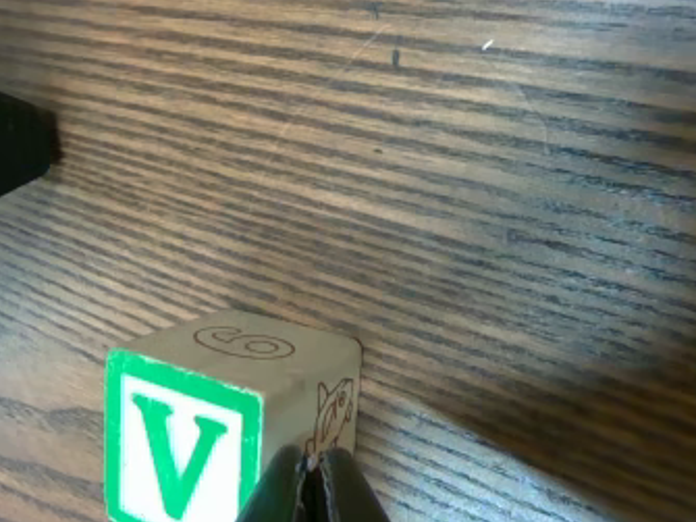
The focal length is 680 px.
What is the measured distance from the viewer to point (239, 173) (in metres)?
0.123

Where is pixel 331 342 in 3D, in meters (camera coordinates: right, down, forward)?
(-0.003, 0.014, 0.115)

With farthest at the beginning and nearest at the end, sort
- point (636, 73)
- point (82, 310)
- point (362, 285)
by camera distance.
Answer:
point (82, 310) → point (362, 285) → point (636, 73)

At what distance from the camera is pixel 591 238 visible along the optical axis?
97 mm

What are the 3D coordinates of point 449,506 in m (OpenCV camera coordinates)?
(0.017, 0.040, 0.113)

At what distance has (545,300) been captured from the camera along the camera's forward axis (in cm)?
10.1

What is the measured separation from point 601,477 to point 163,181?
9.3cm

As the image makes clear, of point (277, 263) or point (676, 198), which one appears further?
point (277, 263)

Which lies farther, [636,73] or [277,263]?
[277,263]

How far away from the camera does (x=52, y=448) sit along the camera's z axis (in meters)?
0.160

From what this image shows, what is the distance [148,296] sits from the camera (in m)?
0.138

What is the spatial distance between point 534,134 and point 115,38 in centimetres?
8.6

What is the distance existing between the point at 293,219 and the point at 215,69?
0.032 metres

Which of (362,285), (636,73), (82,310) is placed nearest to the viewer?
(636,73)

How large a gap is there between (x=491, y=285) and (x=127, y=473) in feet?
0.209

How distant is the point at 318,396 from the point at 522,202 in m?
0.042

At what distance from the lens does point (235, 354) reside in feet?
0.347

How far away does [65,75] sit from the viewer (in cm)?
14.1

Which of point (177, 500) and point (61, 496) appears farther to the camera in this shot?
point (61, 496)

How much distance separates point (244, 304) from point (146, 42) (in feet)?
0.180

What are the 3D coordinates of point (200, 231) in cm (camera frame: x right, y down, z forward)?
(-2.9, -0.6, 13.0)

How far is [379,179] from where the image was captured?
0.111 m

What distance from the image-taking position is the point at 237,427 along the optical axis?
0.309 ft
